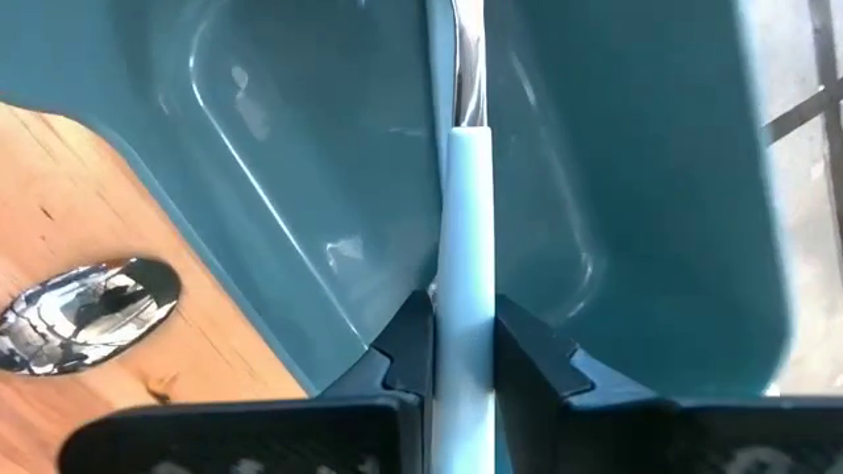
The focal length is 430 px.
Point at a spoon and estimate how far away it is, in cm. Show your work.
Location: (77, 317)
Opposite edges: (69, 272), (105, 361)
Apparent size = √((105 − 69)² + (361 − 272)²) = 96 px
Actual size ≈ 3.3 cm
Distance = focal length × actual size / apparent size = 430 × 3.3 / 96 = 14.8 cm
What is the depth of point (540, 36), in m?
0.151
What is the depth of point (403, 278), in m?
0.172
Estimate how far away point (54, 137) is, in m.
0.131
